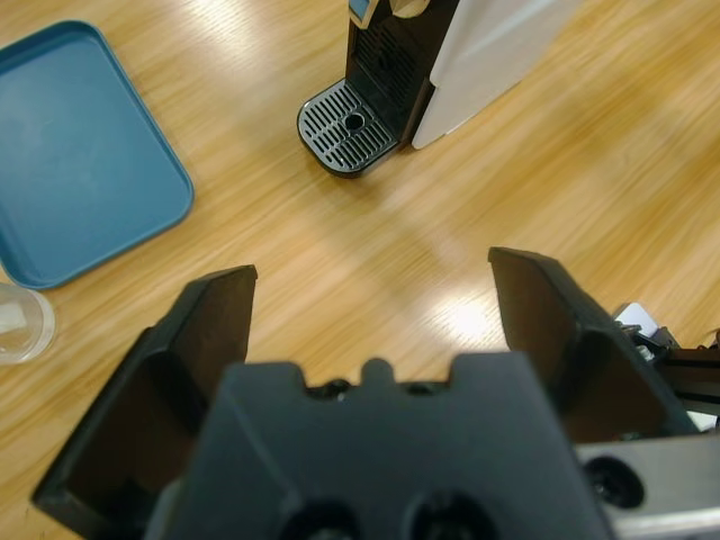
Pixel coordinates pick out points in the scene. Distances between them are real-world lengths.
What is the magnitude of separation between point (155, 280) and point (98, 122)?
162mm

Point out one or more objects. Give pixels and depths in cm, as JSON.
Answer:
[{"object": "tray", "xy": [79, 186], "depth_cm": 29.9}, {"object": "coffee machine", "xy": [433, 62], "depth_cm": 22.8}]

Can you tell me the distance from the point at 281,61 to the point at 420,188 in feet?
0.639

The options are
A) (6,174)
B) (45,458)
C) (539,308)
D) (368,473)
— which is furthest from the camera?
(6,174)

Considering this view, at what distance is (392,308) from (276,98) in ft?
0.800

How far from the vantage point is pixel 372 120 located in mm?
326

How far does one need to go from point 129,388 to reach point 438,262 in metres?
0.304

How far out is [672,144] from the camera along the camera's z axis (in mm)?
408

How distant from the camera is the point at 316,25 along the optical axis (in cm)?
35.7

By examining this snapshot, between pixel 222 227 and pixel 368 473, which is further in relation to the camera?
pixel 222 227

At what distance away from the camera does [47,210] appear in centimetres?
29.2

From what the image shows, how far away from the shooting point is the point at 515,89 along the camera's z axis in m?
0.384

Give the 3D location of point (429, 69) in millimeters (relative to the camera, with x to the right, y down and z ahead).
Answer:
(43, -157, 235)

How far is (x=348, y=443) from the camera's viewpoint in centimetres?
4.6

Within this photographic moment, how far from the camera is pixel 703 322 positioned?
14.88 inches

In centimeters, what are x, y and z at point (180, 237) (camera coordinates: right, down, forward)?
(-17.2, -5.0, 30.7)

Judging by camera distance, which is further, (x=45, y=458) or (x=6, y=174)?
(x=6, y=174)

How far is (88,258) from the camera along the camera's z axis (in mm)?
292
